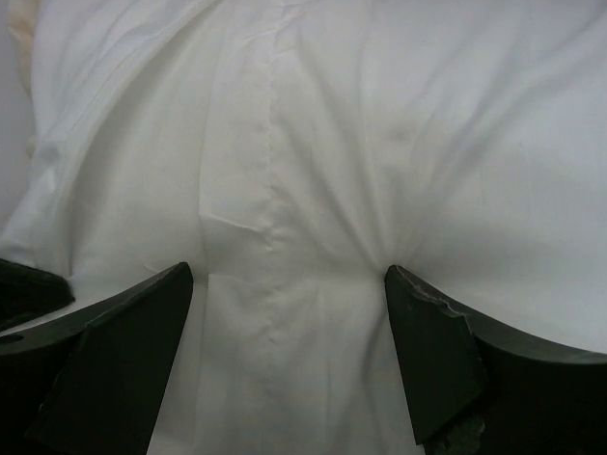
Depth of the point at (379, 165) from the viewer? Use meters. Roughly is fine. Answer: Roughly 0.15m.
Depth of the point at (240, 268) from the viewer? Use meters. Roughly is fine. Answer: Roughly 0.15m.
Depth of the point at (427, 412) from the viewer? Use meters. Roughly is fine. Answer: Roughly 0.10m.
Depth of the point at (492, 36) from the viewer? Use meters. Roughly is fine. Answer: Roughly 0.16m.
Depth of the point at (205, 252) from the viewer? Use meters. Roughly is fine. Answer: Roughly 0.15m.
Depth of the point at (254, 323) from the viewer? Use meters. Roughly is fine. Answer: Roughly 0.15m.
